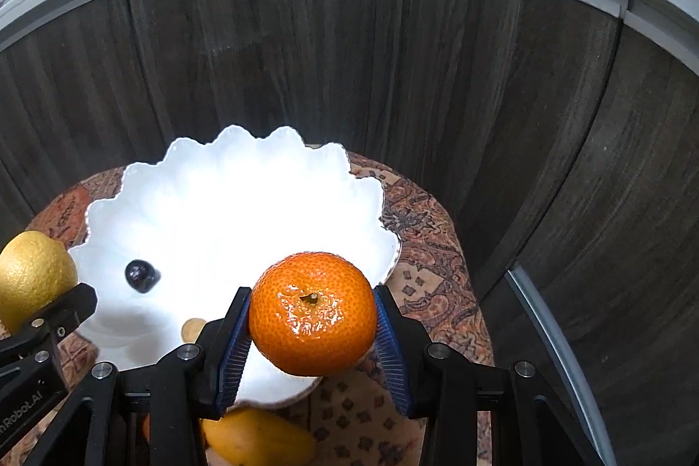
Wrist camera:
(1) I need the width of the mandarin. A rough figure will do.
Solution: 43 millimeters
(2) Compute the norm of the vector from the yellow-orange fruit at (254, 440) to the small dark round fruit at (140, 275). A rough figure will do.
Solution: 173 millimeters
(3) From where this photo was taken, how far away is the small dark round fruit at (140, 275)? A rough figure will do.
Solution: 239 millimeters
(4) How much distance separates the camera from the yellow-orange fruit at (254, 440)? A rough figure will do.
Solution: 148 millimeters
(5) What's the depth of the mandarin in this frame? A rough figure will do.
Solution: 90 millimeters
